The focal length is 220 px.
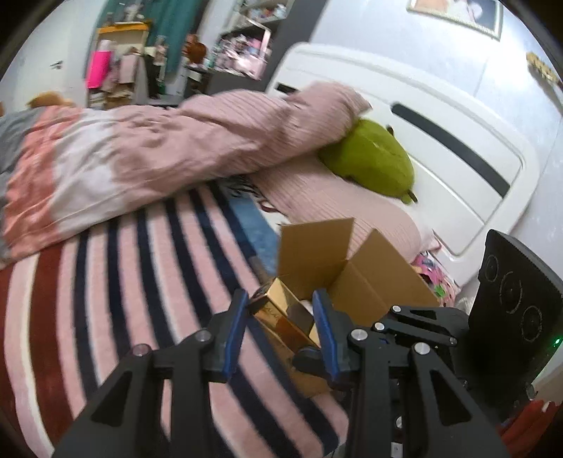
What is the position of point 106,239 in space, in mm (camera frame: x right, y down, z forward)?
(-343, 2, 326)

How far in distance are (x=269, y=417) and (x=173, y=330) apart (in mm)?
182

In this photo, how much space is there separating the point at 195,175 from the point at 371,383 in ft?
1.487

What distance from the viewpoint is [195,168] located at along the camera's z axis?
0.406 metres

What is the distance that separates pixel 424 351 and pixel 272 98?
0.517 meters

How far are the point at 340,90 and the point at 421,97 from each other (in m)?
0.370

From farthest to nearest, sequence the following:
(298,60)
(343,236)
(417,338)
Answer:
(298,60)
(343,236)
(417,338)

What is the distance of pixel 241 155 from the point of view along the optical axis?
49.9cm

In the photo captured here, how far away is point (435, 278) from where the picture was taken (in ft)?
1.454

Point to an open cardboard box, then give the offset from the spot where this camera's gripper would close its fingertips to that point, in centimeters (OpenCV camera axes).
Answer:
[373,282], offset (14.1, 3.1, 16.8)

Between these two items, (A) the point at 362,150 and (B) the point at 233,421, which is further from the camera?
(A) the point at 362,150

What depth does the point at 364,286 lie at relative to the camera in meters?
0.311

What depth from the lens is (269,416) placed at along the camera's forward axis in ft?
0.709

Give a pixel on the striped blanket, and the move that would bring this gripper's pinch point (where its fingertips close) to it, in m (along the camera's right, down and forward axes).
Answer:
(141,282), offset (-0.230, 0.038, 0.170)

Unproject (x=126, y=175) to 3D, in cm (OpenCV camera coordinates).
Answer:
(-30.7, -12.6, 33.9)

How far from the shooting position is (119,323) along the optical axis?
23.5cm

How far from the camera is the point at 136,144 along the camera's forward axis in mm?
340

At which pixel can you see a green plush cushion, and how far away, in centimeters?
(373, 166), 57.8 centimeters

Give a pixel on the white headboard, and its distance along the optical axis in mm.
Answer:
(440, 141), 533 mm

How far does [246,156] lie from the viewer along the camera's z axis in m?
0.509

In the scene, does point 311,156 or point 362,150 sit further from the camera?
point 311,156
